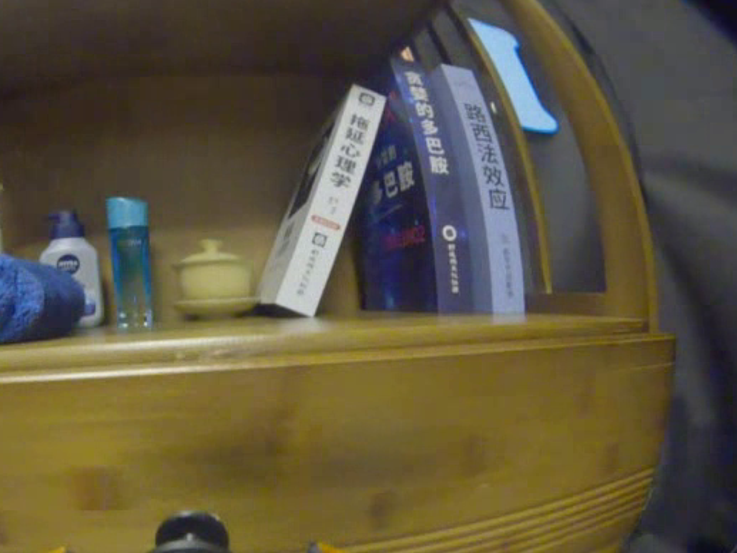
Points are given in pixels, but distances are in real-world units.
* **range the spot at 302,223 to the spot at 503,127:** 20.6 cm
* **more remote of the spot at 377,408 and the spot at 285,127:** the spot at 285,127
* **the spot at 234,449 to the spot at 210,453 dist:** 0.9 cm
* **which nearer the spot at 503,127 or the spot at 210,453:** the spot at 210,453
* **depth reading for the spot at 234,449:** 14.8 cm
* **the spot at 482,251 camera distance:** 37.8 cm
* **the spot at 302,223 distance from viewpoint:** 38.8 cm
